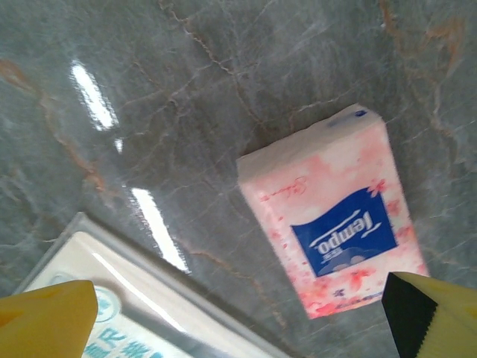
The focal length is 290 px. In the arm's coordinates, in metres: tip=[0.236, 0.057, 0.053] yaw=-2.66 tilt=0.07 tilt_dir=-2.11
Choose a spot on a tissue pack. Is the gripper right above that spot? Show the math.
Tissue pack: pixel (332, 212)
Going straight down, the gripper lands at: (233, 215)
Gap right in the picture ≈ 0.033 m
Gap up in the picture ≈ 0.016 m
Picture right, in the arm's axes = (cos(yaw), sin(yaw)) = (cos(-2.66), sin(-2.66)) = (-0.886, -0.463)
Picture up, in the arm's axes = (-sin(yaw), cos(yaw)) = (0.463, -0.886)
Move = gap right × picture right + gap up × picture up = 0.033 × (-0.886, -0.463) + 0.016 × (0.463, -0.886) = (-0.022, -0.029) m
New position = tip + move = (0.236, 0.057) + (-0.022, -0.029) = (0.214, 0.028) m
Distance to move = √((-0.022)² + (-0.029)²) = 0.036 m
Lined up (within 0.02 m)? 0.036 ≥ 0.02, so no
